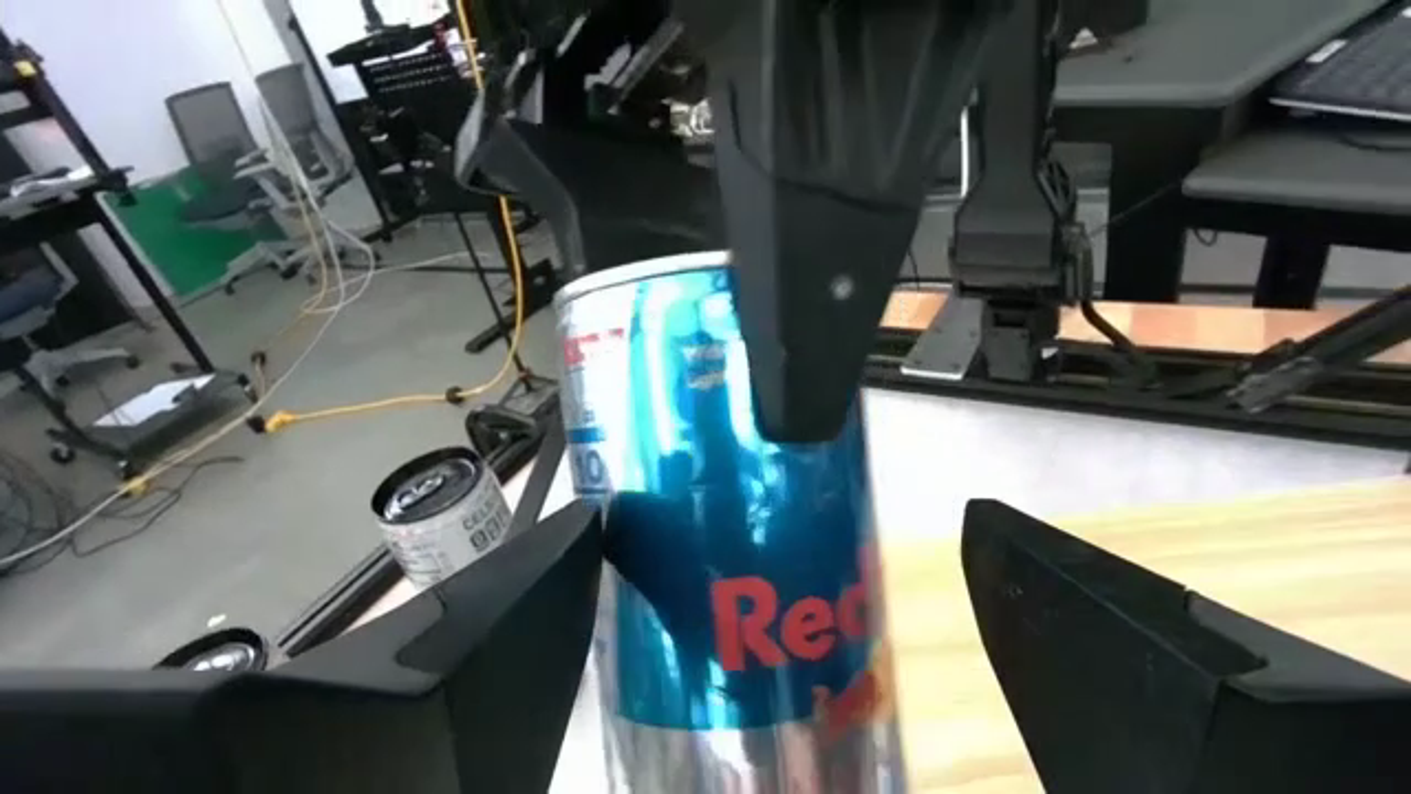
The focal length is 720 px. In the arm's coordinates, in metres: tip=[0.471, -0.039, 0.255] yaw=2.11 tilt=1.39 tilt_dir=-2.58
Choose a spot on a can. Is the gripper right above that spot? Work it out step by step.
Can: pixel (728, 530)
Going straight down, the gripper lands at: (777, 527)
Error right in the image ≈ -0.007 m
Error up in the image ≈ -0.003 m
Image right, in the arm's axes = (cos(yaw), sin(yaw)) = (cos(2.11), sin(2.11)) = (-0.513, 0.858)
Image up, in the arm's axes = (-sin(yaw), cos(yaw)) = (-0.858, -0.513)
Move = error right × image right + error up × image up = -0.007 × (-0.513, 0.858) + (-0.003) × (-0.858, -0.513) = (0.006, -0.004) m
Target = tip + move = (0.471, -0.039) + (0.006, -0.004) = (0.477, -0.043) m
Length of the move = √(0.006² + (-0.004)²) = 0.007 m
Lined up (within 0.02 m)? 0.007 < 0.02, so yes
